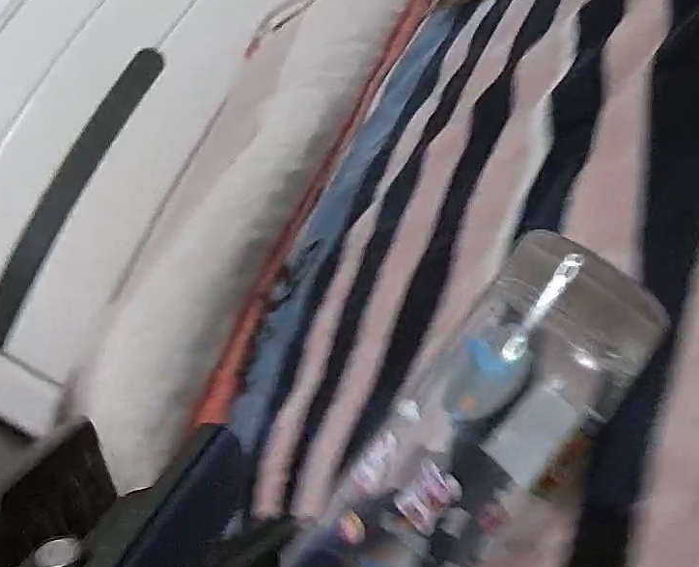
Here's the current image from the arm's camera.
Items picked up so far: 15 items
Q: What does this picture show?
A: A clear plastic container with small colorful items in or on it lies on striped fabric, beside a pale padded-looking fabric edge and a white paneled surface, with dark gripper parts at the lower left.
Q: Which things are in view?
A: Clear container, striped fabric, pale fabric, white panels, dark gripper parts
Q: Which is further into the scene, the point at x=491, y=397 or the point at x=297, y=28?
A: the point at x=297, y=28
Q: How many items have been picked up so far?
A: 15 items
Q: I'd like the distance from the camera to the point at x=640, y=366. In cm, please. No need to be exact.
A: 16 cm
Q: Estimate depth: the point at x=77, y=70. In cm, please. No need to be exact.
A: 85 cm
